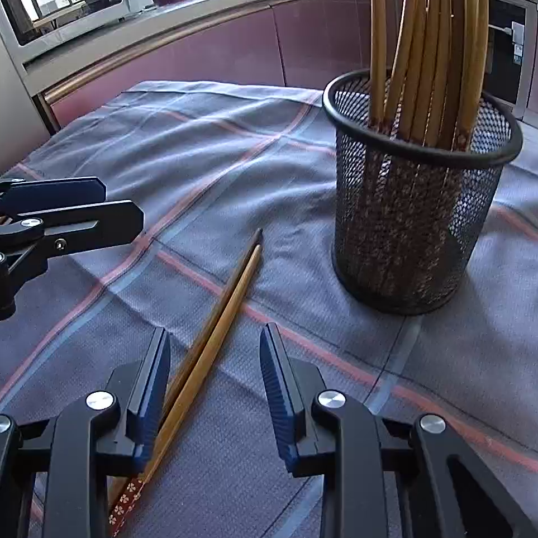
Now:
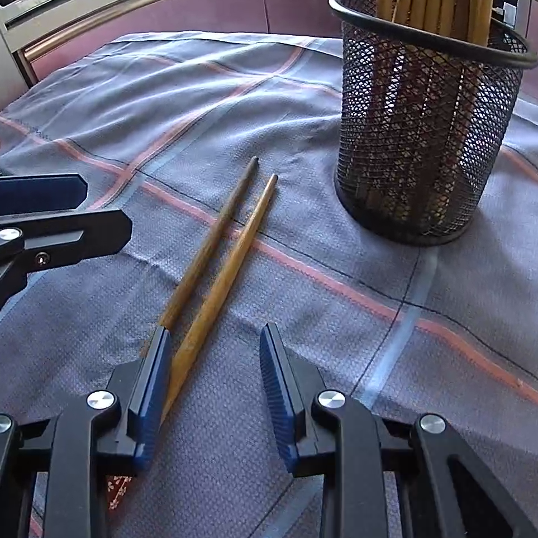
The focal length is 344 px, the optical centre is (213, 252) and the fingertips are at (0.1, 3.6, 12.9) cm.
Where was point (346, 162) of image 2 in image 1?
[340, 240]
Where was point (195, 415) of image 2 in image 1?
[199, 461]
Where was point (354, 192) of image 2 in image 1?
[347, 267]
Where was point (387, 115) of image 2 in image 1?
[377, 201]
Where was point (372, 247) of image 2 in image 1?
[360, 319]
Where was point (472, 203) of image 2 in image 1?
[458, 272]
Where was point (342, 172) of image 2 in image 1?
[338, 248]
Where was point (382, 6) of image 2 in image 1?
[376, 90]
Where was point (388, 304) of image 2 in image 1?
[370, 372]
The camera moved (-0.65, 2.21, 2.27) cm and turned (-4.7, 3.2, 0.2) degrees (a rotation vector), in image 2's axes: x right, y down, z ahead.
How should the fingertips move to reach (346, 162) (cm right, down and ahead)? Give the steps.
Match in image 1: (340, 240)
Lens distortion: too large to triangulate
Depth ≈ 15.2 cm
Right of the camera ≈ 6.4 cm
Down from the camera ≈ -4.3 cm
From the fingertips = (right, down, depth) - fingertips = (6.4, -4.3, 15.2) - (0.1, 3.6, 12.9) = (6.3, -7.9, 2.3) cm
Would the fingertips close on that exact spot? no
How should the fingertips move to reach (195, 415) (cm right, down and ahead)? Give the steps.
Match in image 1: (199, 461)
Lens distortion: large, but it mostly cancels out here
Corrected for the turn = (199, 461) rotated by (4.7, -3.2, -0.2) degrees = (181, 425)
Shift in x = 181 - 195 = -14 px
Pixels from centre = 181 - 213 = -32 px
Depth = (focal length × move right - pixels from centre × move ahead) / shift = (344 × (-0.65) - (-32) × 2.27) / (-14) = (-223.6 - (-72.64)) / (-14) = -150.96 / (-14) = 10.8 cm
Right of the camera ≈ -0.6 cm
Down from the camera ≈ 5.6 cm
From the fingertips = (right, down, depth) - fingertips = (-0.6, 5.6, 10.8) - (0.1, 3.6, 12.9) = (-0.7, 2.0, -2.1) cm
Would the fingertips close on that exact spot? maybe
